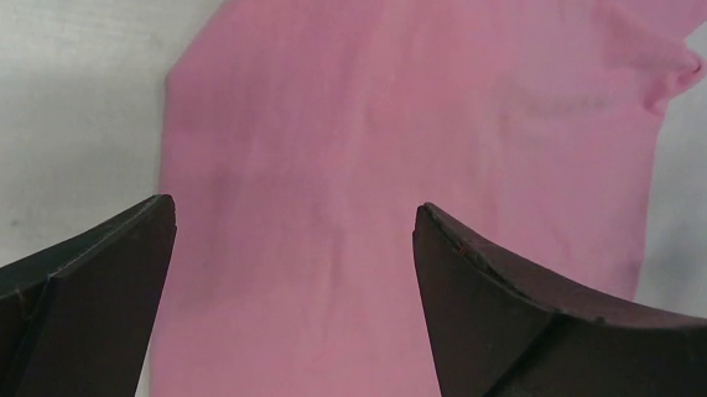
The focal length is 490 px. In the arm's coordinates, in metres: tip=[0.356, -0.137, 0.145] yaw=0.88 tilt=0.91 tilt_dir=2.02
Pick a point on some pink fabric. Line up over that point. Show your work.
Pink fabric: pixel (455, 47)
Spot straight below the gripper: (189, 168)
Gap right in the image ≈ 0.180 m
Gap up in the image ≈ 0.076 m
Image right, in the arm's axes = (cos(yaw), sin(yaw)) = (cos(0.88), sin(0.88)) = (0.637, 0.771)
Image up, in the arm's axes = (-sin(yaw), cos(yaw)) = (-0.771, 0.637)
Move = gap right × image right + gap up × image up = 0.180 × (0.637, 0.771) + 0.076 × (-0.771, 0.637) = (0.056, 0.187) m
Target = tip + move = (0.356, -0.137) + (0.056, 0.187) = (0.412, 0.050) m
Length of the move = √(0.056² + 0.187²) = 0.195 m
Lined up before the move (within 0.02 m)? 0.195 ≥ 0.02, so no
